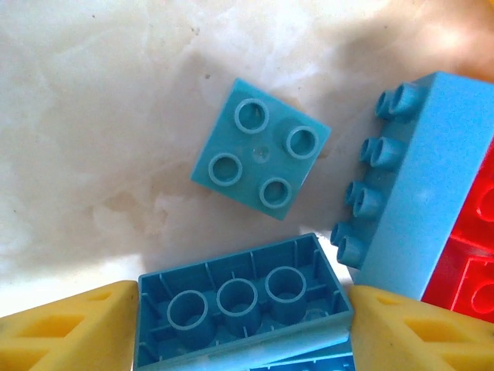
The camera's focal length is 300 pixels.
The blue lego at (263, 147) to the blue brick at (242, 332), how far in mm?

Approx. 56 mm.

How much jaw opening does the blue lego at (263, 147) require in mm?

Approx. 30 mm.

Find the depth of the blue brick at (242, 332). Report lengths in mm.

Approx. 92 mm.

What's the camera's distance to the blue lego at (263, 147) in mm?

Approx. 87 mm.

